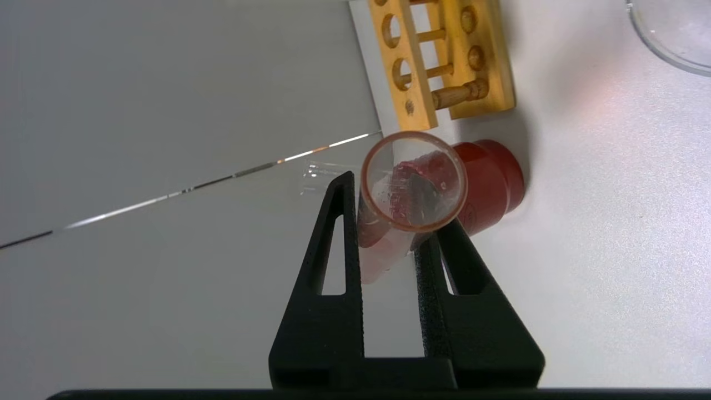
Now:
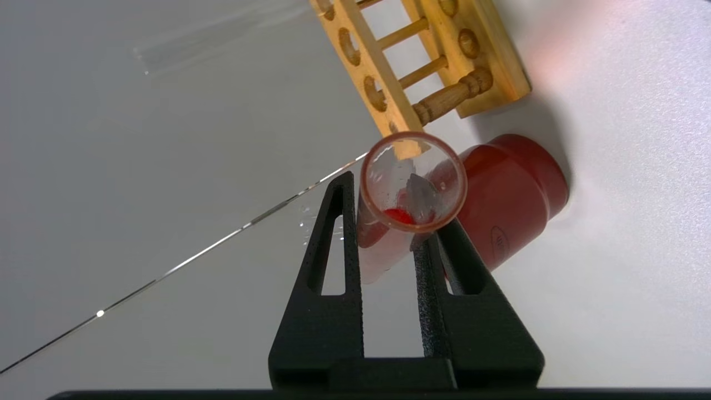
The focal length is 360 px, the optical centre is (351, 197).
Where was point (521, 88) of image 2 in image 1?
[509, 102]
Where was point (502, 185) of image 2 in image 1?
[480, 174]
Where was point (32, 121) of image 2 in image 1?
[37, 19]
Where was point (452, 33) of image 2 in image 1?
[464, 46]
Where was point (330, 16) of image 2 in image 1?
[381, 2]
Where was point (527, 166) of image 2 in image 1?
[499, 165]
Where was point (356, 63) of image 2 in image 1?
[392, 46]
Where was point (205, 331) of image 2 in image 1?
[166, 269]
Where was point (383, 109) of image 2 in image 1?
[404, 89]
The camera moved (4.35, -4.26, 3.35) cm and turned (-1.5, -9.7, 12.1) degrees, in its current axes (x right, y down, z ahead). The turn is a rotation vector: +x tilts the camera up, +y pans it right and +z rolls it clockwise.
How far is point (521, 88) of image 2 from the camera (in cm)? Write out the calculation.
Match in image 1: (509, 102)
Lens distortion: small
With the camera's turn undone = (509, 102) rotated by (1.5, 9.7, -12.1) degrees = (562, 42)
Shift in y = 42 − 88 = -46 px
Pixels from centre = 42 − 197 = -155 px
Depth = (focal length × move down − pixels from centre × move ahead) ÷ shift = (360 × (-4.26) − (-155) × 3.35) ÷ (-46) = (-1533.6 − (-519.25)) ÷ (-46) = -1014.35 ÷ (-46) = 22.1 cm
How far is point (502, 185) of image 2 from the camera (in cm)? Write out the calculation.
Match in image 1: (480, 174)
Lens distortion: small
With the camera's turn undone = (480, 174) rotated by (1.5, 9.7, -12.1) degrees = (544, 127)
Shift in y = 127 − 185 = -58 px
Pixels from centre = 127 − 197 = -70 px
Depth = (focal length × move down − pixels from centre × move ahead) ÷ shift = (360 × (-4.26) − (-70) × 3.35) ÷ (-58) = (-1533.6 − (-234.5)) ÷ (-58) = -1299.1 ÷ (-58) = 22.4 cm
